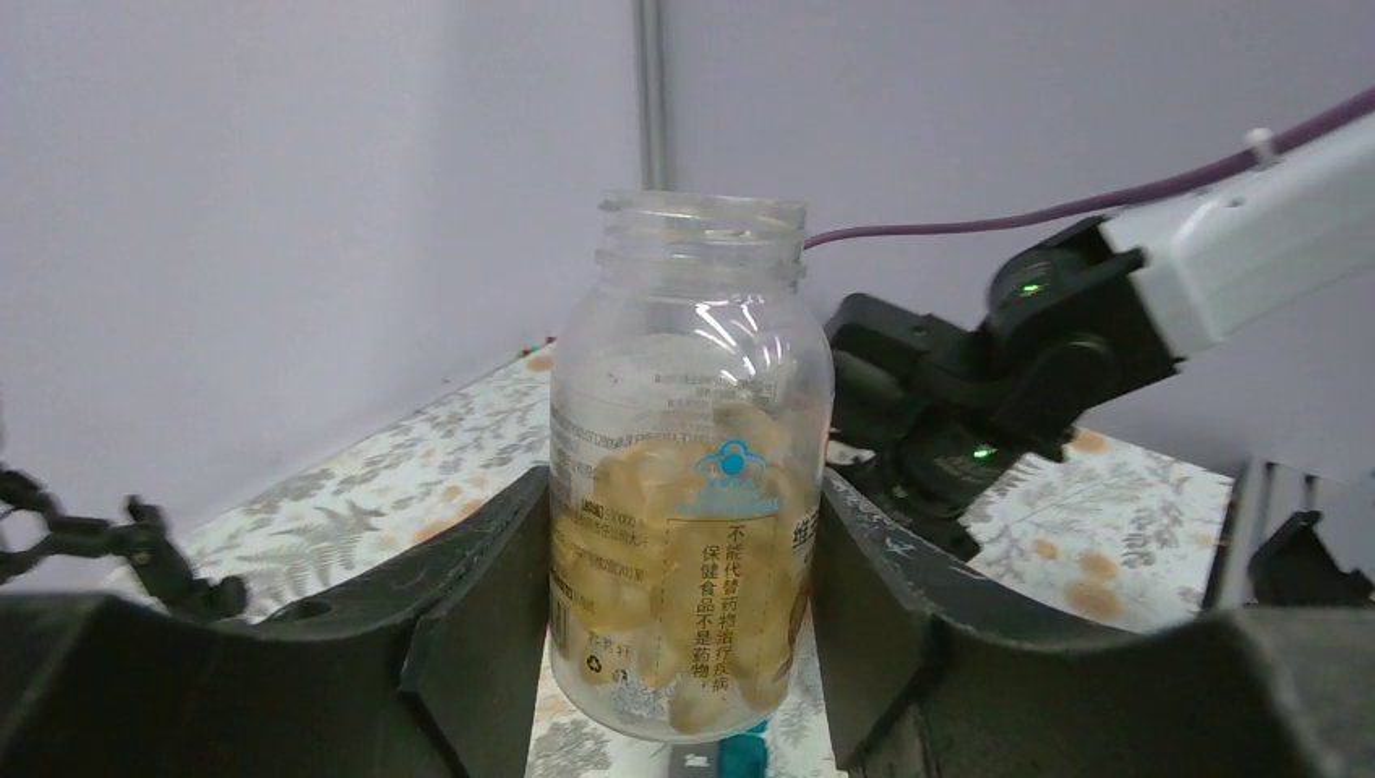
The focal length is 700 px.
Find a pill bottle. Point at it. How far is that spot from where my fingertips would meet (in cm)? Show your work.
Where the fingertips would meet: at (680, 484), depth ≈ 14.9 cm
Pill bottle: at (694, 380), depth ≈ 10.3 cm
Ahead = object depth - fingertip depth = 10.3 - 14.9 = -4.6 cm
Right of the fingertips ≈ 0.3 cm
Down from the fingertips ≈ -2.1 cm
Total distance = √(ahead² + right² + down²) = √((-4.6)² + 0.3² + (-2.1)²) = 5.1 cm
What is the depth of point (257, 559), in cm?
58.1
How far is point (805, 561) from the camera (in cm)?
12.1
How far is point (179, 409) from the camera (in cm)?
59.2
